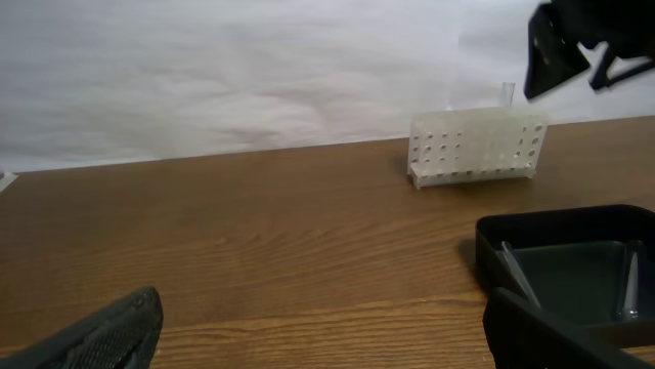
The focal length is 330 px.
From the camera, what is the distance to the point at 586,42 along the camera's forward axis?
0.26m

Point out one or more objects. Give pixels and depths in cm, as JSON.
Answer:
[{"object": "white rack", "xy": [476, 147], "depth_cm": 46.0}]

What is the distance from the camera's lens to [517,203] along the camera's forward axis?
0.43m

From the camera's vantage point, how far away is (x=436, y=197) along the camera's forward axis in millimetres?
460

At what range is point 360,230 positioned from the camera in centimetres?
40.5

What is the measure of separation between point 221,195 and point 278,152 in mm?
165

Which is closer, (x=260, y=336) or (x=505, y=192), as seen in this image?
(x=260, y=336)

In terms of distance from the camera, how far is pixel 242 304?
1.040 ft

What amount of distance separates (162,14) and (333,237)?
0.43 m

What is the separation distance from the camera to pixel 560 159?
0.53 m

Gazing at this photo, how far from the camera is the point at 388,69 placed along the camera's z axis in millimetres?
581

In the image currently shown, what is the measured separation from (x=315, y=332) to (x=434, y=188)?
285 mm

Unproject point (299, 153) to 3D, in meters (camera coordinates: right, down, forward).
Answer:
(-0.039, -0.059, 0.617)

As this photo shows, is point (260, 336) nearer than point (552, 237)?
Yes

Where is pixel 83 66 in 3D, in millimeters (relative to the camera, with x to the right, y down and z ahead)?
(-389, -196, 541)

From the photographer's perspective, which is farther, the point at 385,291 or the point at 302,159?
the point at 302,159

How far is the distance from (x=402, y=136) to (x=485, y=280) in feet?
1.23

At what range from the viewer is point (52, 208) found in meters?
0.50
